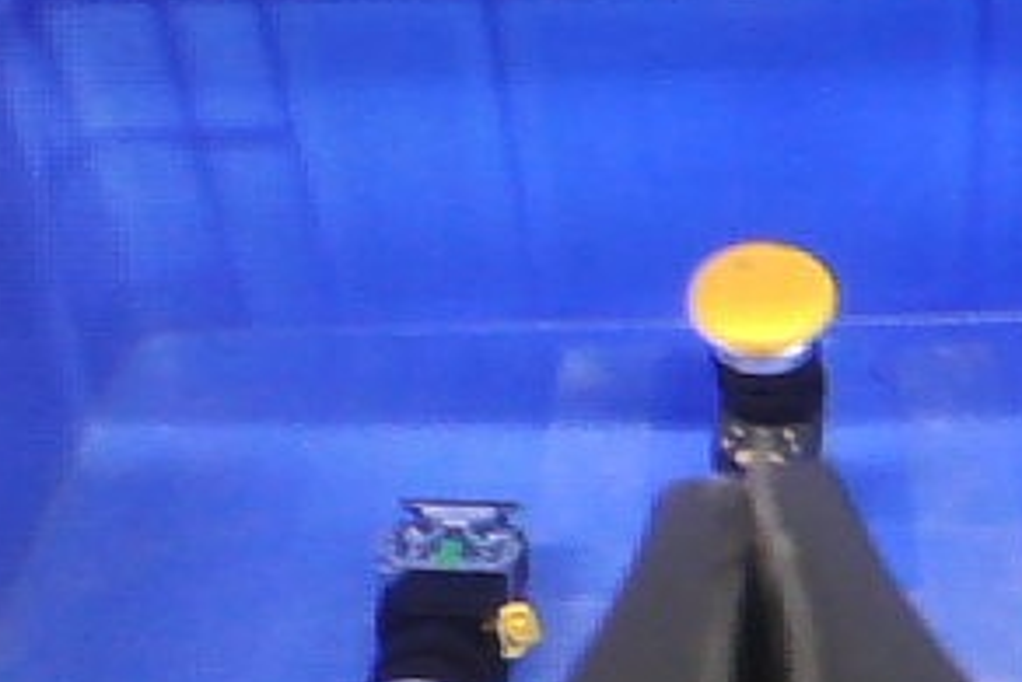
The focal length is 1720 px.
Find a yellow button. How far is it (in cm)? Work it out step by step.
Location: (764, 295)
Endpoints: (687, 300), (838, 300)
Apparent size = 838 - 687 = 151 px
Physical size ≈ 3.9 cm
Distance from the camera = focal length * physical size / apparent size = 1720 * 3.9 / 151 = 44.4 cm
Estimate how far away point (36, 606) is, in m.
0.468
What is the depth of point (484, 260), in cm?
53.5
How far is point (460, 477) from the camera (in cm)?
50.1
